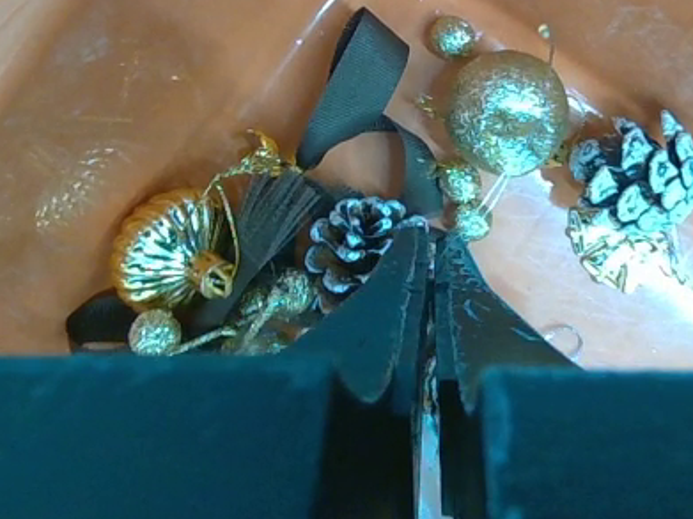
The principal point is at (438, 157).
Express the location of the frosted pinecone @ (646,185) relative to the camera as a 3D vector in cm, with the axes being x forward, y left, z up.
(20.4, -6.1, -0.8)

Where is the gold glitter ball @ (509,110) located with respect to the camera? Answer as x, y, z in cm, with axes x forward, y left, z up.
(20.2, -2.1, 1.4)

